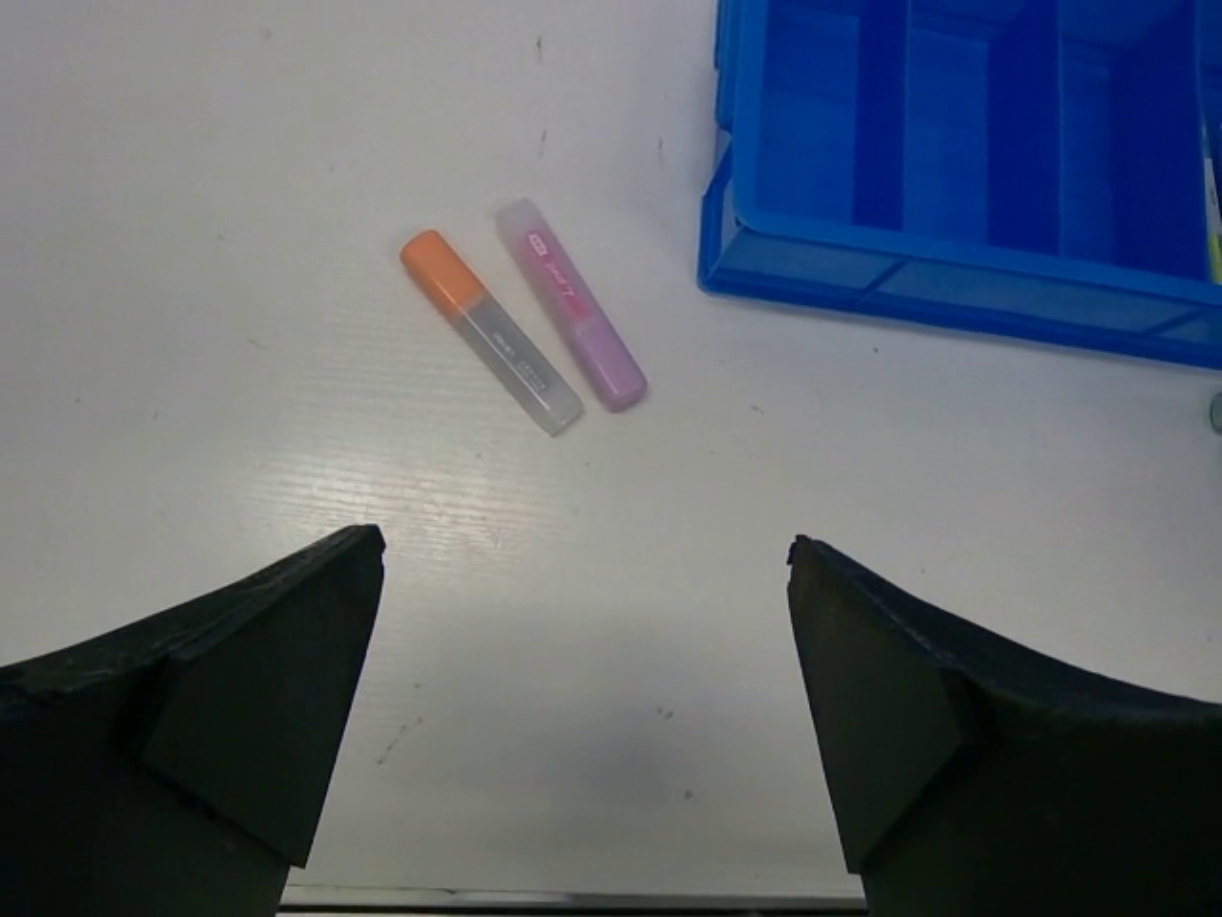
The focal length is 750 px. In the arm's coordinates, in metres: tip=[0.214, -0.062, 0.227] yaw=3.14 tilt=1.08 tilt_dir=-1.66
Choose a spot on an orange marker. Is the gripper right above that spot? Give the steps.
Orange marker: at (489, 331)
Spot straight below the gripper: (525, 582)
Error right in the image: about -0.022 m
Error up in the image: about 0.120 m
Image right, in the arm's axes = (cos(yaw), sin(yaw)) = (cos(3.14), sin(3.14)) = (-1.000, 0.002)
Image up, in the arm's axes = (-sin(yaw), cos(yaw)) = (-0.002, -1.000)
Move = error right * image right + error up * image up = -0.022 * (-1.000, 0.002) + 0.120 * (-0.002, -1.000) = (0.022, -0.120) m
Target = tip + move = (0.214, -0.062) + (0.022, -0.120) = (0.236, -0.182) m
Distance to move = sqrt(0.022^2 + (-0.120)^2) = 0.122 m
Lined up (within 0.02 m)? 0.122 >= 0.02, so no
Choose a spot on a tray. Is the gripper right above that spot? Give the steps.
Tray: at (917, 281)
Spot straight below the gripper: (525, 582)
Error right in the image: about 0.185 m
Error up in the image: about 0.146 m
Image right, in the arm's axes = (cos(yaw), sin(yaw)) = (cos(3.14), sin(3.14)) = (-1.000, 0.002)
Image up, in the arm's axes = (-sin(yaw), cos(yaw)) = (-0.002, -1.000)
Move = error right * image right + error up * image up = 0.185 * (-1.000, 0.002) + 0.146 * (-0.002, -1.000) = (-0.185, -0.146) m
Target = tip + move = (0.214, -0.062) + (-0.185, -0.146) = (0.029, -0.208) m
Distance to move = sqrt((-0.185)^2 + (-0.146)^2) = 0.236 m
Lined up (within 0.02 m)? 0.236 >= 0.02, so no
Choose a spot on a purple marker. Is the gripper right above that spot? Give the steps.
Purple marker: at (569, 304)
Spot straight below the gripper: (525, 582)
Error right in the image: about 0.017 m
Error up in the image: about 0.135 m
Image right, in the arm's axes = (cos(yaw), sin(yaw)) = (cos(3.14), sin(3.14)) = (-1.000, 0.002)
Image up, in the arm's axes = (-sin(yaw), cos(yaw)) = (-0.002, -1.000)
Move = error right * image right + error up * image up = 0.017 * (-1.000, 0.002) + 0.135 * (-0.002, -1.000) = (-0.017, -0.135) m
Target = tip + move = (0.214, -0.062) + (-0.017, -0.135) = (0.197, -0.197) m
Distance to move = sqrt((-0.017)^2 + (-0.135)^2) = 0.136 m
Lined up (within 0.02 m)? 0.136 >= 0.02, so no
